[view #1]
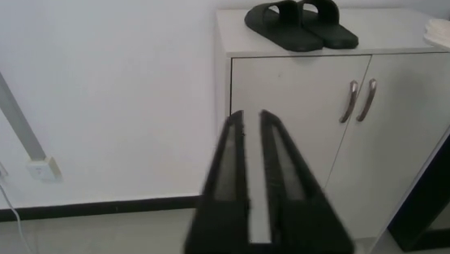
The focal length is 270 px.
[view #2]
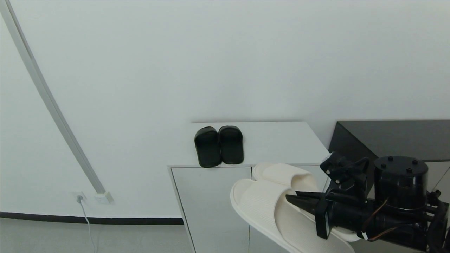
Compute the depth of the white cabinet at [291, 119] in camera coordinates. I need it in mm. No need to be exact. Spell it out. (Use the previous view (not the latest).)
five hundred thirty-one millimetres
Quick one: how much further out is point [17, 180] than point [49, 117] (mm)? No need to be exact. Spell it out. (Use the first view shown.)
one hundred thirty-eight millimetres
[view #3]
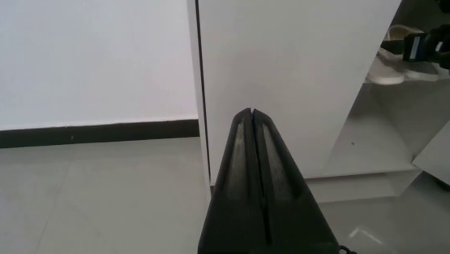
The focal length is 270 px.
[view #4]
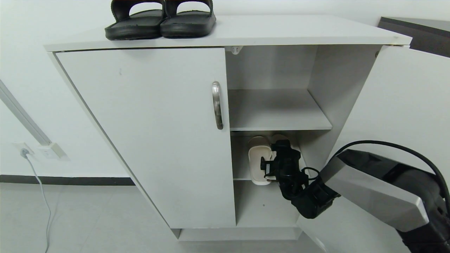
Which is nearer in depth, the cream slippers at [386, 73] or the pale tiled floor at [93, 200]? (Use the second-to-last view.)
the cream slippers
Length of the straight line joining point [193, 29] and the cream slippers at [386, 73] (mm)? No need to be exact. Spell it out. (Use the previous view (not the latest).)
three hundred eighty-three millimetres
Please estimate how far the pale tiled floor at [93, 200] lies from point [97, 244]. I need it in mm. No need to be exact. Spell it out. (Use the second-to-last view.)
one hundred twenty-three millimetres
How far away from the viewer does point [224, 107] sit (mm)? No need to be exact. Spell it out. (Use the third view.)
four hundred twenty-five millimetres
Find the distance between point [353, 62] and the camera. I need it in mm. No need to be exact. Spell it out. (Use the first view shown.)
four hundred seventy millimetres
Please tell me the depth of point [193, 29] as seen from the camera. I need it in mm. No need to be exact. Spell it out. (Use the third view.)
three hundred twenty-four millimetres
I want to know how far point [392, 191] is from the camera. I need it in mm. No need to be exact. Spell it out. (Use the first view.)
seven hundred twenty-seven millimetres
